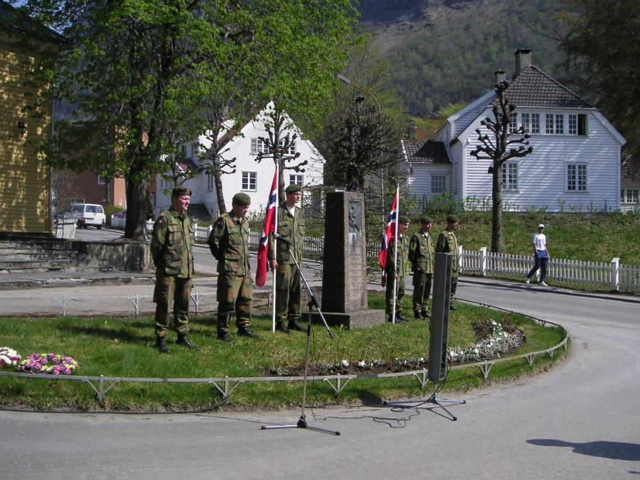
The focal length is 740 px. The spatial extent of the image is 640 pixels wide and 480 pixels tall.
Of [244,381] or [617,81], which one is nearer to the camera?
[244,381]

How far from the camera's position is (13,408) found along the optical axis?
7776 millimetres

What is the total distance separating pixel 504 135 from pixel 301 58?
10.4 m

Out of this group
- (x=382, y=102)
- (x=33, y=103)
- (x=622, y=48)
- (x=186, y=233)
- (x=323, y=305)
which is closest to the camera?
(x=186, y=233)

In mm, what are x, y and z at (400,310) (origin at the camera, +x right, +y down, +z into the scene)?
(1541, 1349, 14183)

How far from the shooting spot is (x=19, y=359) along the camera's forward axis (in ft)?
27.6

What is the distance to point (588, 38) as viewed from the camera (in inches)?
1868

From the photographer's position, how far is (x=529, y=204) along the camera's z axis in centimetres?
4600

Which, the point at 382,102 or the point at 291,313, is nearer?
the point at 291,313

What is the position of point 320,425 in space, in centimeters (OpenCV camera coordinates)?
(0, 190, 757)

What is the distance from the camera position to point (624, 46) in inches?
1745

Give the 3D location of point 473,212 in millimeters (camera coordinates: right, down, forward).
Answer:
(9032, -1613, 43374)

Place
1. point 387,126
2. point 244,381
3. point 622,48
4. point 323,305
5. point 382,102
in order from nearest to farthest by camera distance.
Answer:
point 244,381 < point 323,305 < point 387,126 < point 622,48 < point 382,102

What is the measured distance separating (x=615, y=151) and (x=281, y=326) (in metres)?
40.4

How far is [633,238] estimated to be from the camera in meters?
37.9

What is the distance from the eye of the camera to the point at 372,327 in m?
12.4

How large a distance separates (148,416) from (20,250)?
1574 centimetres

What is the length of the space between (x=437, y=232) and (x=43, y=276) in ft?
81.2

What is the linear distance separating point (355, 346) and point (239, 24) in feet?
48.9

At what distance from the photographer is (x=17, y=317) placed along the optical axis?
1160 centimetres

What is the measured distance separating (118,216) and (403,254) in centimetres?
4442

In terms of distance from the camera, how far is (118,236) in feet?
150

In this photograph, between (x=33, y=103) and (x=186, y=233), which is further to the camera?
(x=33, y=103)
